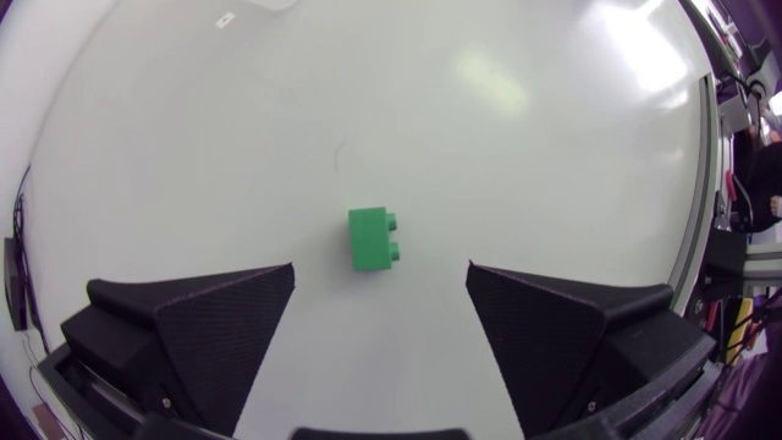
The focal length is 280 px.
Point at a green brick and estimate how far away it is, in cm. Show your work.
Location: (373, 238)
Opposite edges: (371, 208), (376, 270)
Apparent size = √((376 − 371)² + (270 − 208)²) = 62 px
True size ≈ 3.1 cm
Depth = focal length × true size ÷ apparent size = 280 × 3.1 ÷ 62 = 14.0 cm
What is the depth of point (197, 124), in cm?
18.2
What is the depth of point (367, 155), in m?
0.175
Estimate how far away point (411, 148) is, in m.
0.175
